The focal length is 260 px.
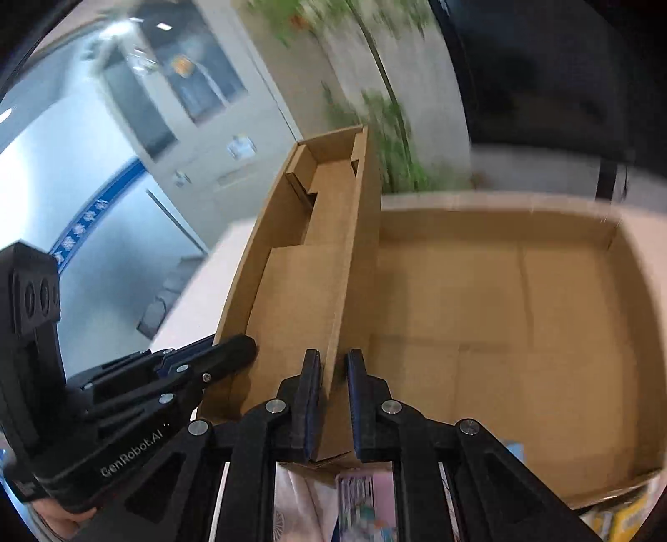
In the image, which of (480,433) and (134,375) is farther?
(134,375)

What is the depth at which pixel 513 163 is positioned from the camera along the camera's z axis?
2.356 feet

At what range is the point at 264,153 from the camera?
692 millimetres

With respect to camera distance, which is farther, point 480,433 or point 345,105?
point 345,105

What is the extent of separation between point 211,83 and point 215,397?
830mm

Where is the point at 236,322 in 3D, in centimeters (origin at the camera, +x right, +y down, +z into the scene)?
(-6.8, 2.5, 17.2)

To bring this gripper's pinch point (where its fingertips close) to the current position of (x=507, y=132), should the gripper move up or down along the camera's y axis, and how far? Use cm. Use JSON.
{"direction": "up", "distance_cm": 44.3}

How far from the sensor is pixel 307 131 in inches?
25.29

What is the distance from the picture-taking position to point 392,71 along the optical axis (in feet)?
2.14

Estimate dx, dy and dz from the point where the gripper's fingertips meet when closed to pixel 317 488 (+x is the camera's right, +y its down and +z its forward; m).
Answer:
(-0.020, 0.200, 0.103)

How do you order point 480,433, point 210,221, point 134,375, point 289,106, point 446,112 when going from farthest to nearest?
point 210,221 > point 446,112 > point 289,106 > point 134,375 > point 480,433

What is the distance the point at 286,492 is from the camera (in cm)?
23.7

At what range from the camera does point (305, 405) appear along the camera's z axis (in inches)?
3.45

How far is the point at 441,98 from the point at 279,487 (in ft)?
3.65

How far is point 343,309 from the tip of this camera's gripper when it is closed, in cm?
2.5

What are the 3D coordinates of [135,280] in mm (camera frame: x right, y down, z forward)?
(-1098, -35, 1114)

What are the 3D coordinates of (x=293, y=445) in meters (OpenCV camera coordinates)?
(-0.012, 0.049, 0.068)

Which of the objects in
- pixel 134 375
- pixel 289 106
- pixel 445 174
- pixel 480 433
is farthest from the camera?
pixel 445 174

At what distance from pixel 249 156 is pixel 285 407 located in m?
0.82

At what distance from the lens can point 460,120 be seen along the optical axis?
70.3cm

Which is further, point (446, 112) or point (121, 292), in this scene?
point (121, 292)

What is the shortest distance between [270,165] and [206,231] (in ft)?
1.94

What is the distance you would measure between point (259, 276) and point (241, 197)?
80.2 cm

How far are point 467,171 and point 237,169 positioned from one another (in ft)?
2.85

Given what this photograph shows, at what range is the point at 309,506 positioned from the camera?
21.5 cm

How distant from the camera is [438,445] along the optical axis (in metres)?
0.06

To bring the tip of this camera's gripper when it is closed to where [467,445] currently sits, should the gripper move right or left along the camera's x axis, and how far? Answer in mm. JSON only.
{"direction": "right", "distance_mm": 39}
